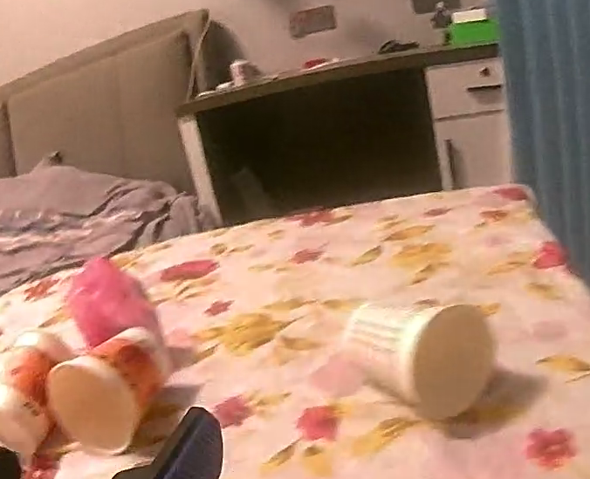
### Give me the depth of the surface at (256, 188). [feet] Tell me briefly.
6.1 feet from the camera.

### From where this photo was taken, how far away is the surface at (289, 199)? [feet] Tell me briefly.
6.1 feet.

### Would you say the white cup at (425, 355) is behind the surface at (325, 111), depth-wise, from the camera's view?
no

